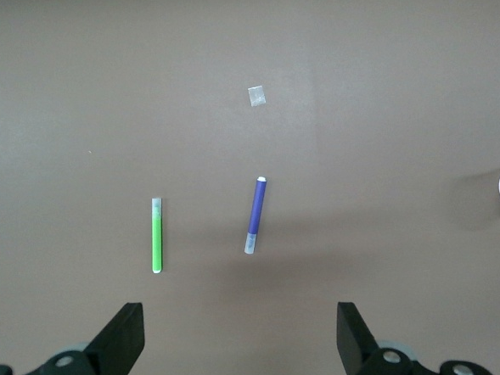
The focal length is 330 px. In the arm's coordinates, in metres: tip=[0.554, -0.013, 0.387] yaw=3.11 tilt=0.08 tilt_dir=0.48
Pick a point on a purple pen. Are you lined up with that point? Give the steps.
Purple pen: at (261, 181)
Spot straight below the gripper: (272, 193)
Error right in the image ≈ -0.017 m
Error up in the image ≈ 0.020 m
Image right, in the arm's axes = (cos(yaw), sin(yaw)) = (cos(3.11), sin(3.11)) = (-1.000, 0.032)
Image up, in the arm's axes = (-sin(yaw), cos(yaw)) = (-0.032, -1.000)
Move = error right × image right + error up × image up = -0.017 × (-1.000, 0.032) + 0.020 × (-0.032, -1.000) = (0.016, -0.021) m
Goal = tip + move = (0.554, -0.013) + (0.016, -0.021) = (0.570, -0.034) m
Length of the move = √(0.016² + (-0.021)²) = 0.026 m
Lined up (within 0.02 m)? 0.026 ≥ 0.02, so no
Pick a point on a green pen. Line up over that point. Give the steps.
Green pen: at (155, 201)
Spot straight below the gripper: (272, 193)
Error right in the image ≈ -0.201 m
Error up in the image ≈ -0.013 m
Image right, in the arm's axes = (cos(yaw), sin(yaw)) = (cos(3.11), sin(3.11)) = (-1.000, 0.032)
Image up, in the arm's axes = (-sin(yaw), cos(yaw)) = (-0.032, -1.000)
Move = error right × image right + error up × image up = -0.201 × (-1.000, 0.032) + (-0.013) × (-0.032, -1.000) = (0.201, 0.007) m
Goal = tip + move = (0.554, -0.013) + (0.201, 0.007) = (0.755, -0.006) m
Length of the move = √(0.201² + 0.007²) = 0.201 m
Lined up already (within 0.02 m)? 0.201 ≥ 0.02, so no
